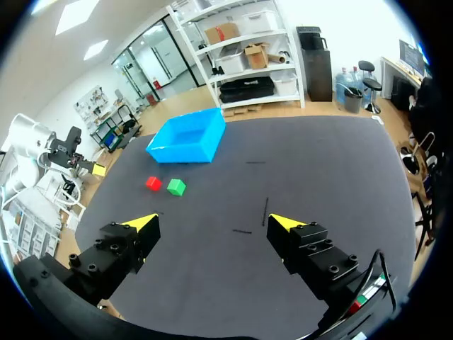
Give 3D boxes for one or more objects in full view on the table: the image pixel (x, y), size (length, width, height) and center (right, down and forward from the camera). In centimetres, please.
- green cube: [176, 187], [3.4, 3.1, 2.8], [-12.2, 4.7, 36.1] cm

